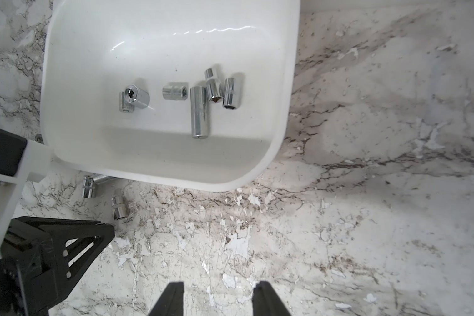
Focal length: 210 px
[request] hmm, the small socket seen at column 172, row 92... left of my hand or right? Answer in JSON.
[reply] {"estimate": "left"}
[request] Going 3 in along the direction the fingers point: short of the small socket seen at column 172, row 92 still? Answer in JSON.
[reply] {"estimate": true}
